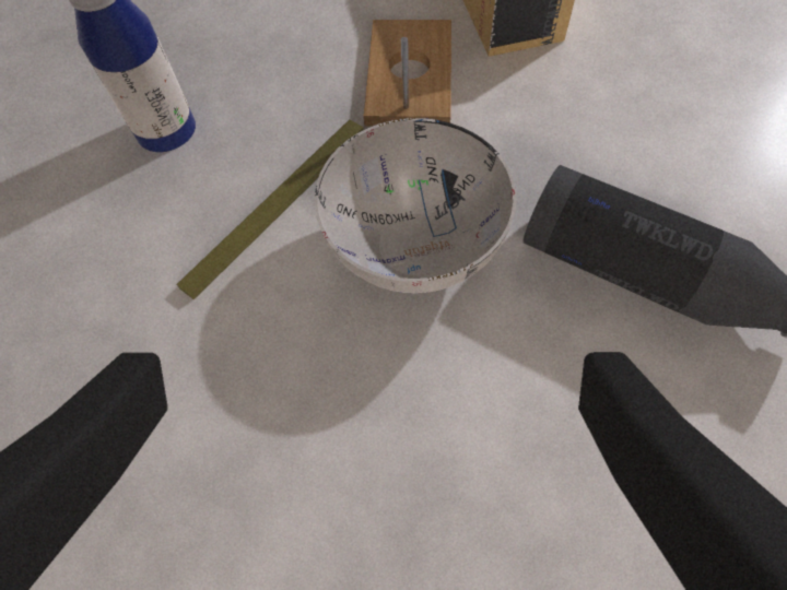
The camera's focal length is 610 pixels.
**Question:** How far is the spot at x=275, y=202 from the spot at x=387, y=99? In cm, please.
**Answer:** 12

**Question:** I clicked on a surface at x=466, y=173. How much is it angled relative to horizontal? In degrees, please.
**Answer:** 59

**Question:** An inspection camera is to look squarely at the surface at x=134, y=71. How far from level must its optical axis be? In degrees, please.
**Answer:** 0

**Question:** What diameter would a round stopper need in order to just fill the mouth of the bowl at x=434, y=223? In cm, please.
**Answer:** 11

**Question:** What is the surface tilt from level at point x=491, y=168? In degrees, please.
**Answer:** 77

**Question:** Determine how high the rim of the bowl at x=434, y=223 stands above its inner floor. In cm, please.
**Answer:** 5

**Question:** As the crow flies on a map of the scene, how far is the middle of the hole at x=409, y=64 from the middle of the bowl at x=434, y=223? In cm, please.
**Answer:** 16

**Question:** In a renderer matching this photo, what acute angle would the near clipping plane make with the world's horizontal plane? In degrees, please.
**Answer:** 28

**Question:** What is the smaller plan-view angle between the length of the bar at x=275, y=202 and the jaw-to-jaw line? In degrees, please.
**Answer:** 53

